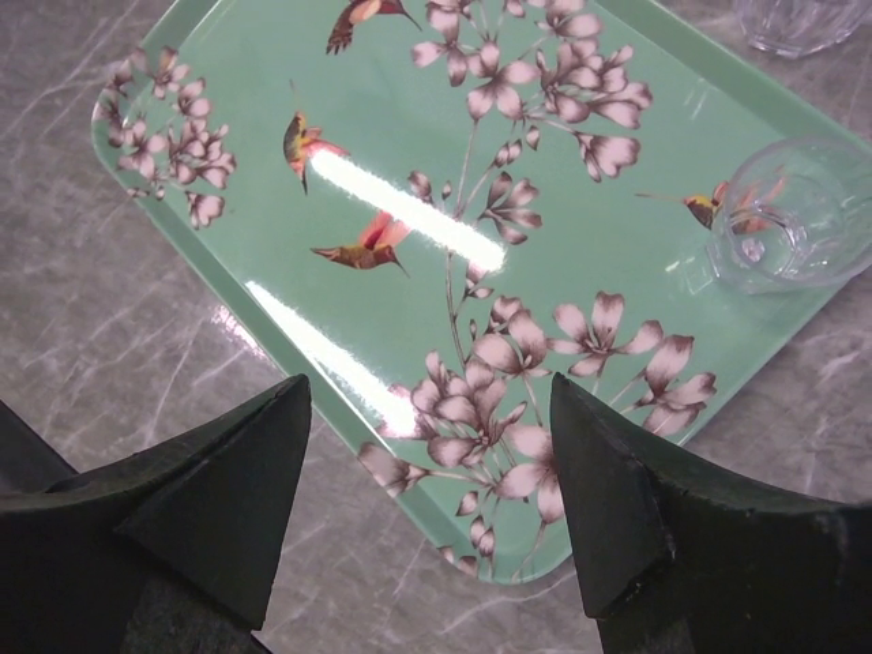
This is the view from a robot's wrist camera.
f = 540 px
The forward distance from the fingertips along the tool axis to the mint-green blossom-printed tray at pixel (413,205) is 19 cm.
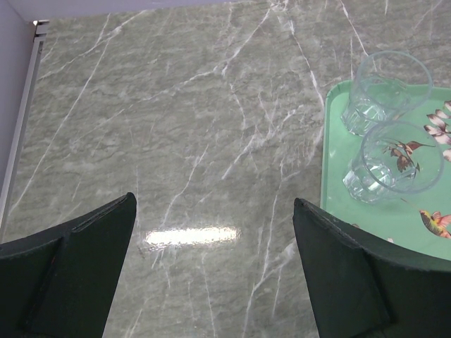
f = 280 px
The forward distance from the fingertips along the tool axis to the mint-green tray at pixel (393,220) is 10 cm.
